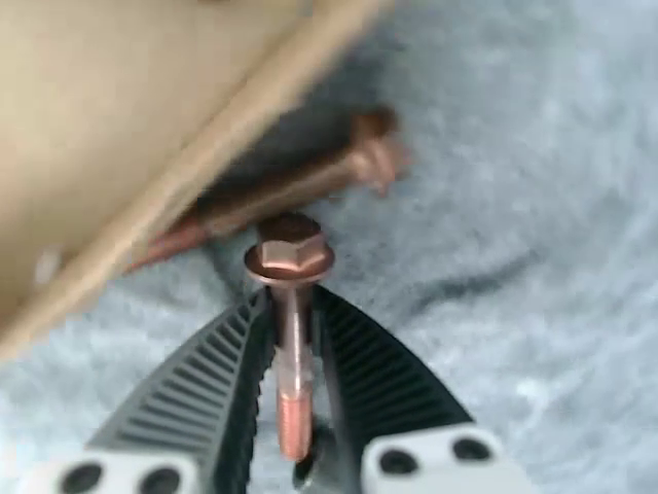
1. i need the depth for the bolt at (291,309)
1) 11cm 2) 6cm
1
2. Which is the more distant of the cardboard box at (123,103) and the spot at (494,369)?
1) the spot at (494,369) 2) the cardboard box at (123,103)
1
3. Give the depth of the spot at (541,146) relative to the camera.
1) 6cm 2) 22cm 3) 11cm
3
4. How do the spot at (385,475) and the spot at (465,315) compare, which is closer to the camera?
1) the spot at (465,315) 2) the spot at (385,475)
2
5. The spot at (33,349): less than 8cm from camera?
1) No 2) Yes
1
